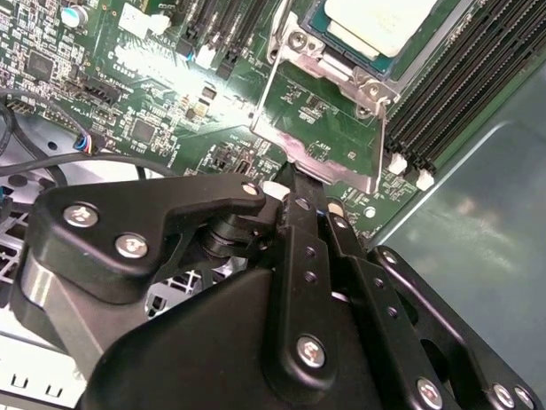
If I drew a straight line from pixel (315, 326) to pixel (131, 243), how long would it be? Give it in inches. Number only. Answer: 1.6
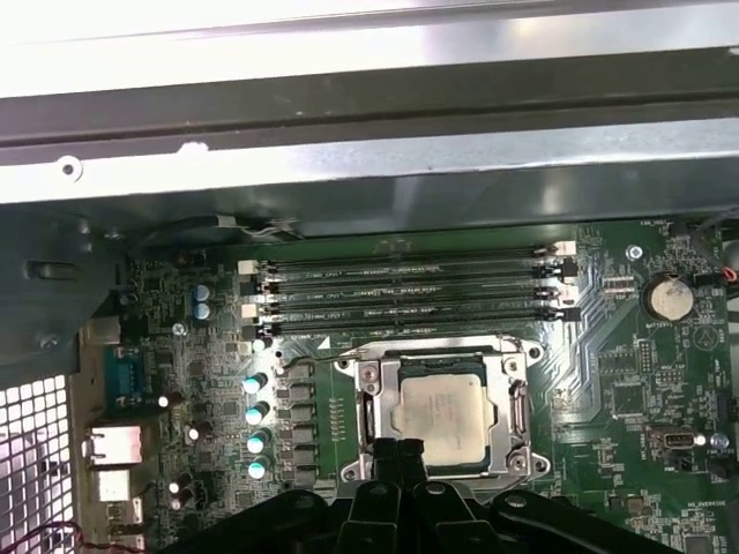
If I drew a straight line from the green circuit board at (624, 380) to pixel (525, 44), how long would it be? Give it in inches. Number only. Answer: 7.7
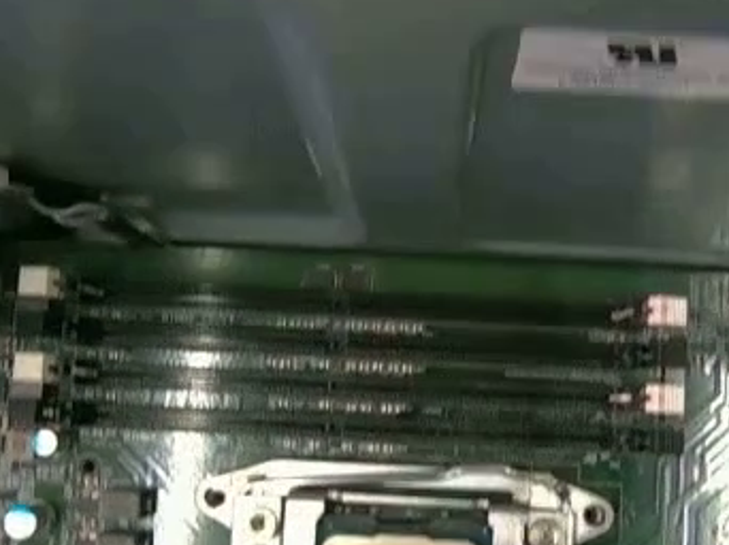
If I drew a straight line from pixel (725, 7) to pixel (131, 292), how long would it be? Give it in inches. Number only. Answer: 6.8
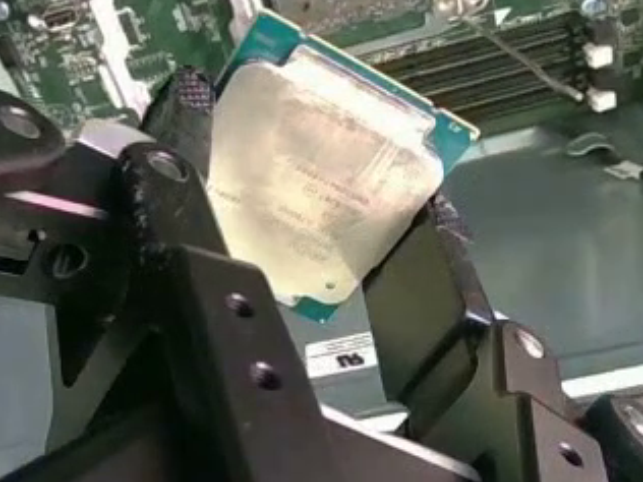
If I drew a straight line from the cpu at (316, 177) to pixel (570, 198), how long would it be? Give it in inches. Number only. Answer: 7.8
